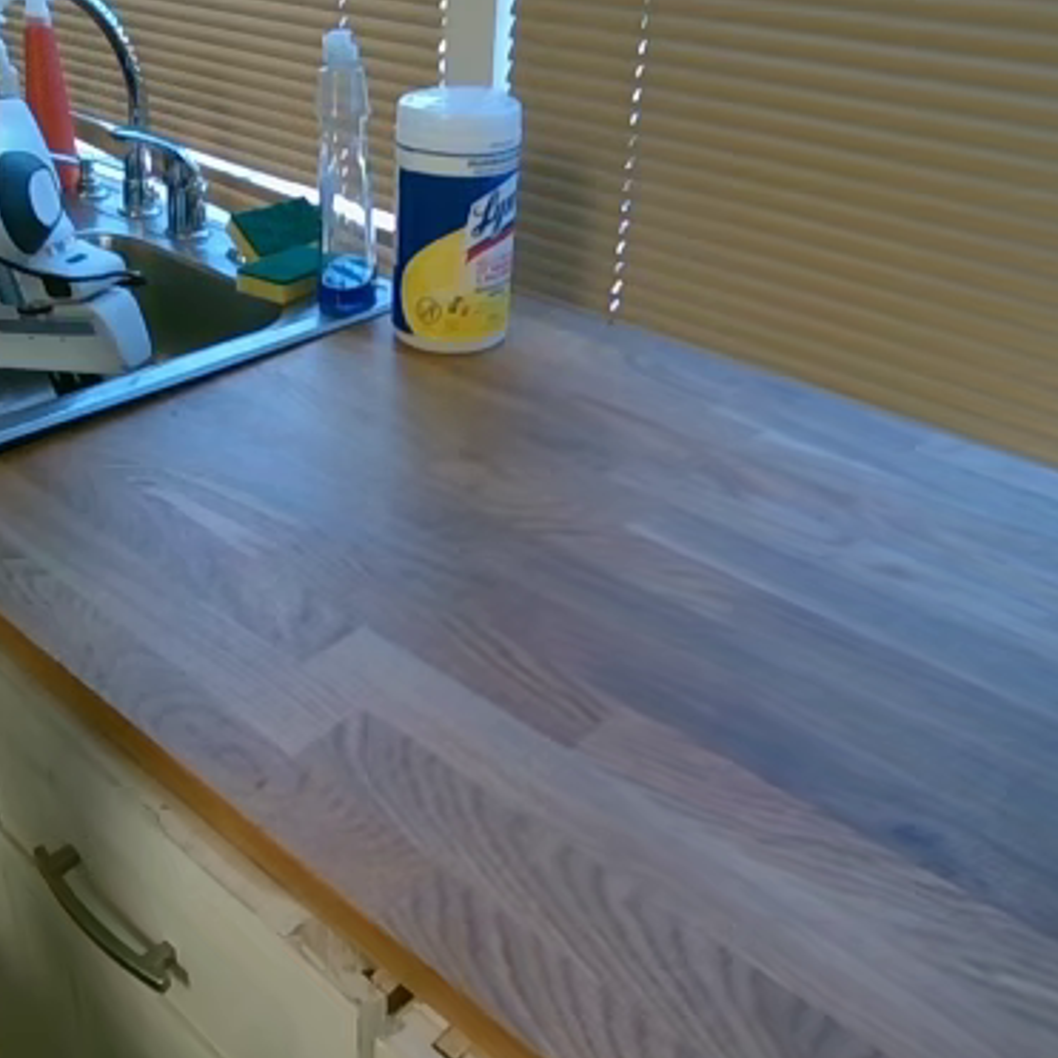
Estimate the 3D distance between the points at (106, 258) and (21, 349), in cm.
14.6
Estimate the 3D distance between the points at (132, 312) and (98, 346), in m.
0.05
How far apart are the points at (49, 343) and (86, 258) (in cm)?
9.9
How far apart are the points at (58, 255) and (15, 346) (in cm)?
13.1
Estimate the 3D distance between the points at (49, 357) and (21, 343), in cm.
3.8
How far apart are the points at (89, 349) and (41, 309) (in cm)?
5.8
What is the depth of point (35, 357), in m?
1.10
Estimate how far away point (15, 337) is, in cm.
109.9
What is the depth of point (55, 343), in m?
1.07
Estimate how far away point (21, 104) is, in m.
0.97
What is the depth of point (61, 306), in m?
1.02
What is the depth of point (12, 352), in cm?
111.3
